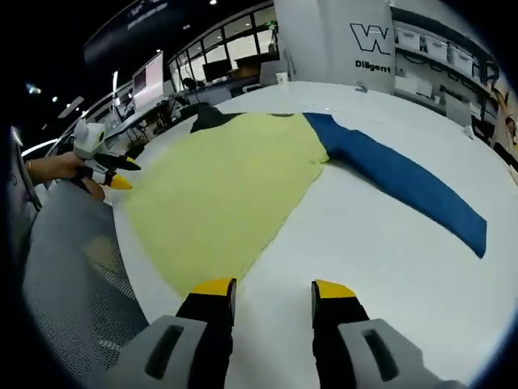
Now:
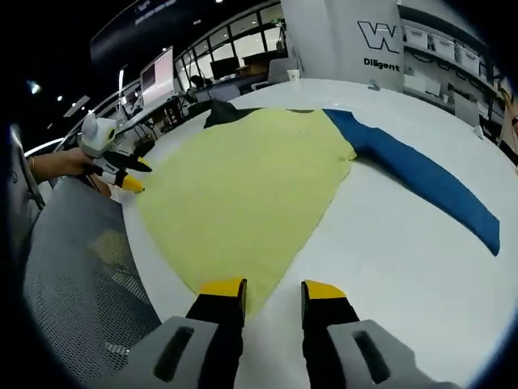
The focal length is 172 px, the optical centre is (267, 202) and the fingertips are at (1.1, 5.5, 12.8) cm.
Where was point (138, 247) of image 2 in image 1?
[127, 247]
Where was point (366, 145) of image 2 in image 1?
[337, 148]
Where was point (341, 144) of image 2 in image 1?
[316, 147]
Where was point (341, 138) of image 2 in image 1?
[317, 141]
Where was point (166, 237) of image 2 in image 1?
[152, 238]
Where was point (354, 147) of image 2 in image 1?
[327, 150]
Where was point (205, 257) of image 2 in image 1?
[186, 258]
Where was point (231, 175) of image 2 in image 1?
[211, 179]
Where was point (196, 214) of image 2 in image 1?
[179, 216]
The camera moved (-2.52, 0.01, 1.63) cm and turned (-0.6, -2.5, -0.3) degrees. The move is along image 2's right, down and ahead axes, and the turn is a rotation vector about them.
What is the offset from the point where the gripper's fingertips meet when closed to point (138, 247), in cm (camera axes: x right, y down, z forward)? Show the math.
Match in image 1: (127, 247)
Lens distortion: too large to triangulate
Estimated depth ~ 18.7 cm
Right of the camera ~ -18.3 cm
Down from the camera ~ 6.4 cm
Offset = (right, down, depth) - fingertips = (-18.3, 6.4, 18.7) - (1.1, 5.5, 12.8) = (-19.4, 0.9, 5.9) cm
Between the fingers? no
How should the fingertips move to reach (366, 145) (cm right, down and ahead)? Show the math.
Match in image 1: (337, 148)
Lens distortion: too large to triangulate
Estimated depth ~ 20.6 cm
Right of the camera ~ 14.1 cm
Down from the camera ~ -8.1 cm
Offset = (right, down, depth) - fingertips = (14.1, -8.1, 20.6) - (1.1, 5.5, 12.8) = (13.0, -13.6, 7.8) cm
Between the fingers? no
